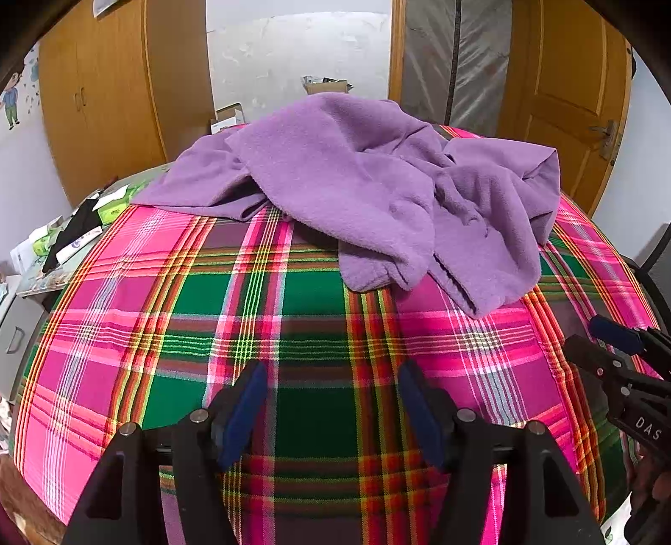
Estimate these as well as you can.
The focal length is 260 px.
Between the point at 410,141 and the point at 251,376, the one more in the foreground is the point at 251,376.
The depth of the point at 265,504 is 3.0 inches.
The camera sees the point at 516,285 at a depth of 5.9 inches.
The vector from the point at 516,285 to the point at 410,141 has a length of 7.6 inches.
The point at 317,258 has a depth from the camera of 7.3 inches.
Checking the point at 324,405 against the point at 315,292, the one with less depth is the point at 324,405.
